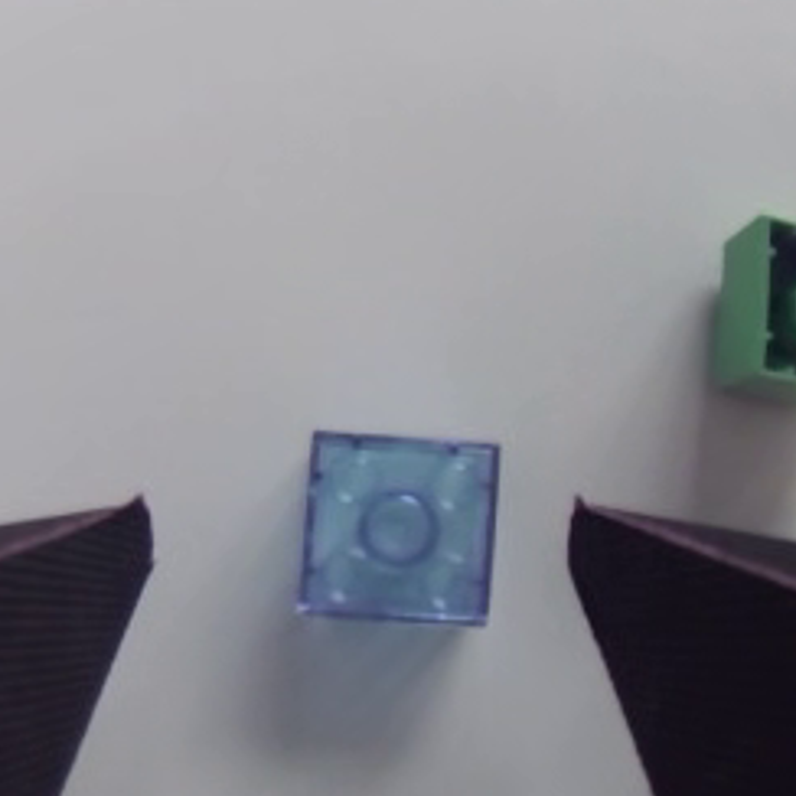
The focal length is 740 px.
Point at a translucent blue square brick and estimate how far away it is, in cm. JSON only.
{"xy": [399, 487], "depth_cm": 11.8}
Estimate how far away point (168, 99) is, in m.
0.15
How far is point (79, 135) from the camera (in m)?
0.15
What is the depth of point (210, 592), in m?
0.13
